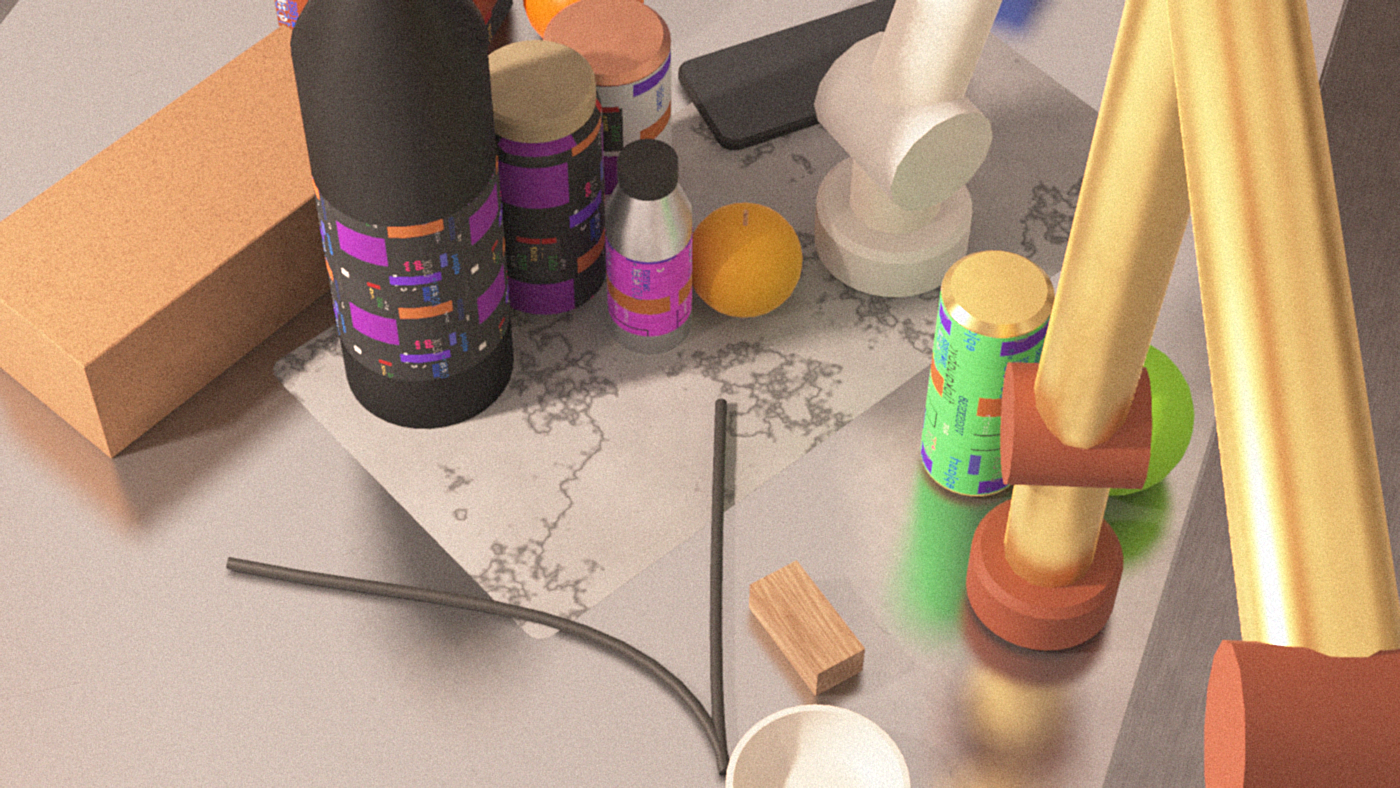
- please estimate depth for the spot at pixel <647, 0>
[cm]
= 146.0
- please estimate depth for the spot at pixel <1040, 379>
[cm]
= 105.9
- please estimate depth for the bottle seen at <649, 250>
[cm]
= 122.9
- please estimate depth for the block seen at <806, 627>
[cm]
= 116.8
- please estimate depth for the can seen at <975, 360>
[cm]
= 115.2
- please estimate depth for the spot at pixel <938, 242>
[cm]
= 129.7
